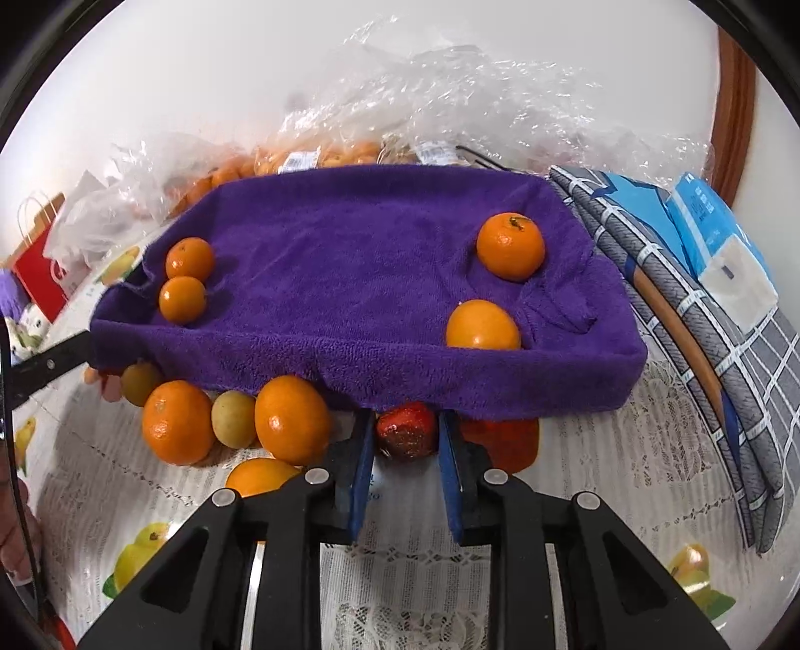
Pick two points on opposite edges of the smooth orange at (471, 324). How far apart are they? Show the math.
Physical size ≈ 3.0 cm
Opposite edges: (447, 324), (516, 325)
Apparent size = √((516 - 447)² + (325 - 324)²) = 69 px
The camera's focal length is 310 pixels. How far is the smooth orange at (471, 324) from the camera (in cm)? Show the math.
Distance from the camera = focal length · physical size / apparent size = 310 · 3.0 / 69 = 13.5 cm
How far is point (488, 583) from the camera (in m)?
0.08
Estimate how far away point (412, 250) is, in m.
0.20
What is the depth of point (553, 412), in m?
0.12
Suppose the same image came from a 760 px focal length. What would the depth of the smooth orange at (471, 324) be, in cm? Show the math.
Distance from the camera = focal length · physical size / apparent size = 760 · 3.0 / 69 = 33.0 cm
